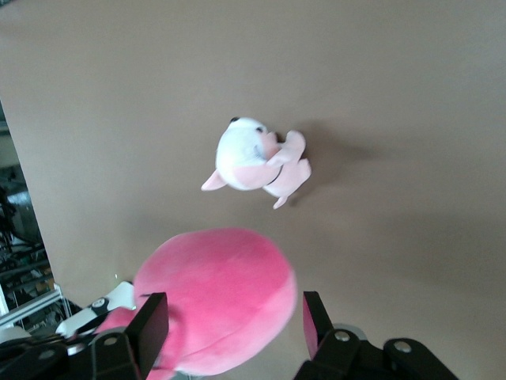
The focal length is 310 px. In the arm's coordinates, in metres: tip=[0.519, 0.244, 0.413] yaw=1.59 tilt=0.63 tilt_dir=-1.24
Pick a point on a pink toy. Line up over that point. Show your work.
Pink toy: at (251, 161)
Spot straight below the gripper: (247, 291)
Offset right in the image: about -0.165 m
Offset up in the image: about 0.015 m
Image right, in the arm's axes = (cos(yaw), sin(yaw)) = (cos(1.59), sin(1.59)) = (-0.019, 1.000)
Image up, in the arm's axes = (-sin(yaw), cos(yaw)) = (-1.000, -0.019)
Move = offset right * image right + offset up * image up = -0.165 * (-0.019, 1.000) + 0.015 * (-1.000, -0.019) = (-0.012, -0.165) m
Goal = tip + move = (0.519, 0.244) + (-0.012, -0.165) = (0.507, 0.079) m
Distance to move = sqrt((-0.012)^2 + (-0.165)^2) = 0.165 m
Already lined up (within 0.02 m)? 0.165 >= 0.02, so no
